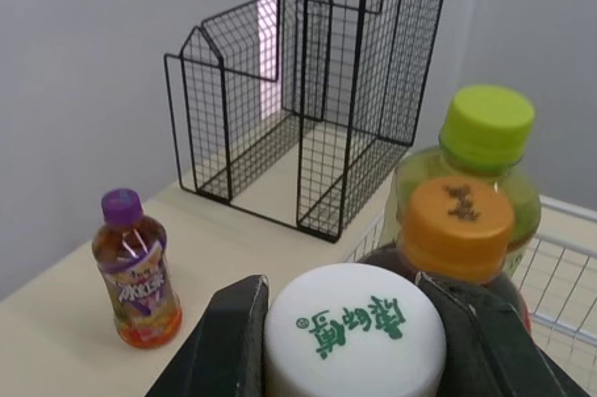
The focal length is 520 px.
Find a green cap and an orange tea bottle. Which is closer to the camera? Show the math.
Green cap: at (488, 124), depth ~ 18.2 cm
Orange tea bottle: at (129, 246), depth ~ 41.3 cm
Compare the depths: 18.2 < 41.3
Closer to the camera: green cap
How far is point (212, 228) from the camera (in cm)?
61.8
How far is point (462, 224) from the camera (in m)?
0.138
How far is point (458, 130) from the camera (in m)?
0.189
